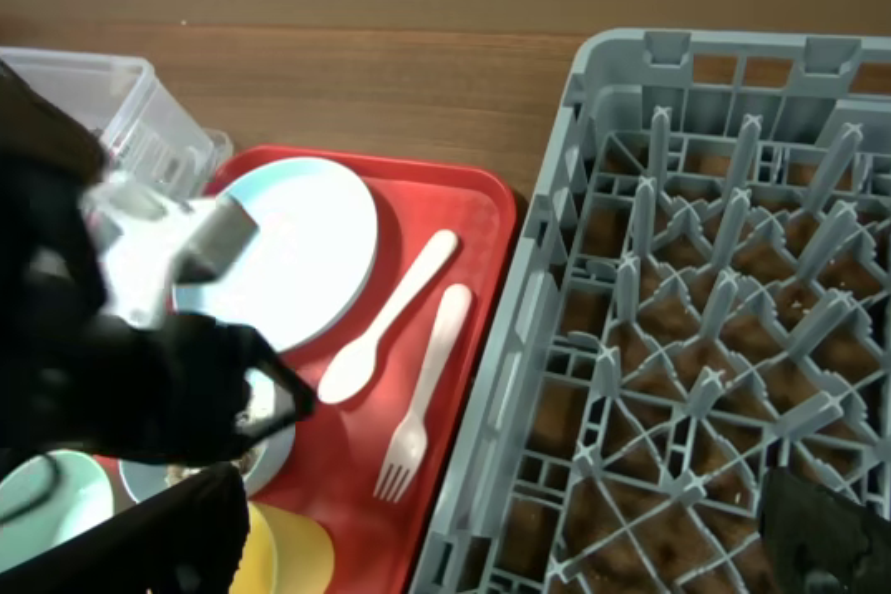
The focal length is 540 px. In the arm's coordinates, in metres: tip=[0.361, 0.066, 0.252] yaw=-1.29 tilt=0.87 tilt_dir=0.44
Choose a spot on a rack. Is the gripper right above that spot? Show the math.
Rack: at (757, 296)
Going straight down, the gripper lands at: (578, 526)
Offset right in the picture ≈ 0.117 m
Offset up in the picture ≈ 0.131 m
Picture right, in the arm's axes = (cos(yaw), sin(yaw)) = (cos(-1.29), sin(-1.29)) = (0.277, -0.961)
Picture up, in the arm's axes = (-sin(yaw), cos(yaw)) = (0.961, 0.277)
Move = offset right × picture right + offset up × picture up = 0.117 × (0.277, -0.961) + 0.131 × (0.961, 0.277) = (0.158, -0.076) m
New position = tip + move = (0.361, 0.066) + (0.158, -0.076) = (0.519, -0.010) m
Distance to move = √(0.158² + (-0.076)²) = 0.175 m
Lined up (within 0.02 m)? 0.175 ≥ 0.02, so no
